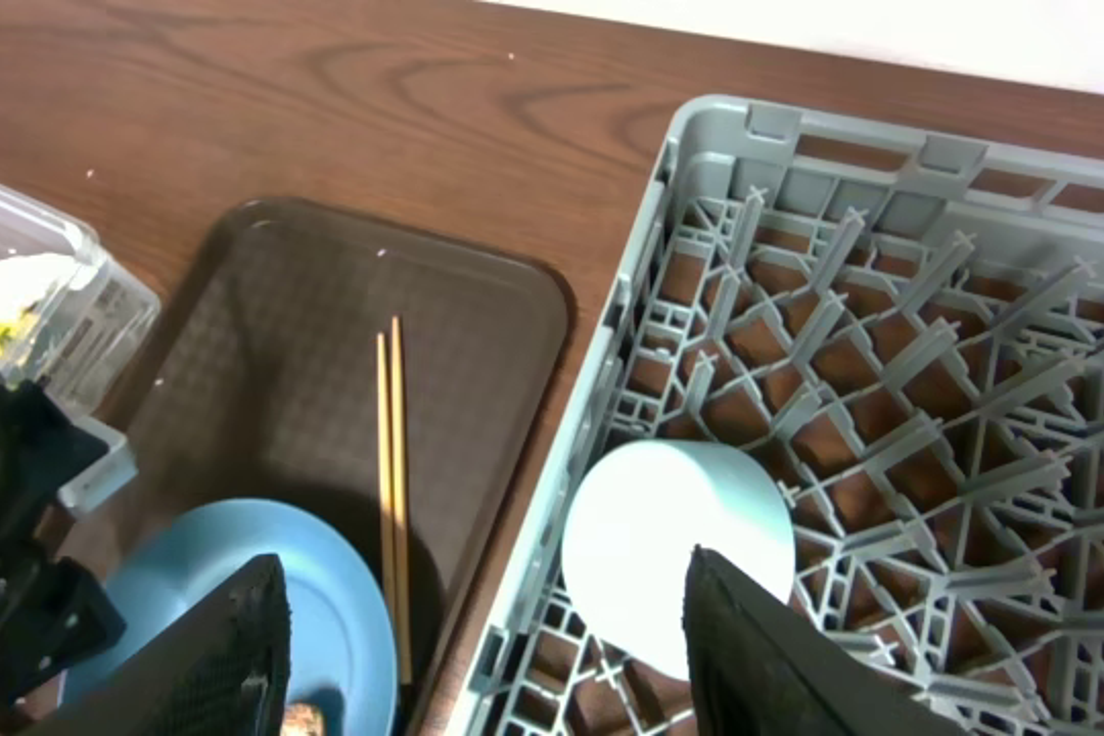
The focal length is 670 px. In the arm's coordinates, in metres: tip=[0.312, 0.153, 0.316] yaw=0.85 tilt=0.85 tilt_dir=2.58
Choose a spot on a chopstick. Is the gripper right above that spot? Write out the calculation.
Chopstick: pixel (391, 448)
Where the gripper would land: (592, 642)
Offset right in the picture ≈ -0.128 m
Offset up in the picture ≈ 0.120 m
Picture right, in the arm's axes = (cos(yaw), sin(yaw)) = (cos(0.85), sin(0.85)) = (0.660, 0.751)
Picture up, in the arm's axes = (-sin(yaw), cos(yaw)) = (-0.751, 0.660)
Move = offset right × picture right + offset up × picture up = -0.128 × (0.660, 0.751) + 0.120 × (-0.751, 0.660) = (-0.175, -0.017) m
Target = tip + move = (0.312, 0.153) + (-0.175, -0.017) = (0.137, 0.136) m
Distance to move = √((-0.175)² + (-0.017)²) = 0.176 m
Lined up (within 0.02 m)? 0.176 ≥ 0.02, so no
